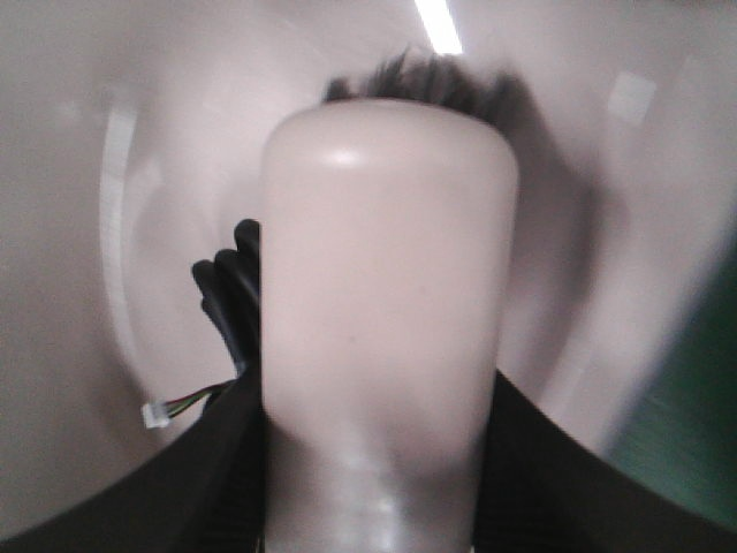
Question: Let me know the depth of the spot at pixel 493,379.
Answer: 10.3 cm

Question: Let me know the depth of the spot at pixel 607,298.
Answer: 14.1 cm

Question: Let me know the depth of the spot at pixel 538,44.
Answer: 12.7 cm

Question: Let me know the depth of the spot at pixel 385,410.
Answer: 9.2 cm

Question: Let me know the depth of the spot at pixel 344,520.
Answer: 9.5 cm

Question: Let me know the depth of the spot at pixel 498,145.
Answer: 9.4 cm

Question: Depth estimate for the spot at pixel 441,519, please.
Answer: 9.6 cm

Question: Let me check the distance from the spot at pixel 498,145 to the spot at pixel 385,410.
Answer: 4.7 cm

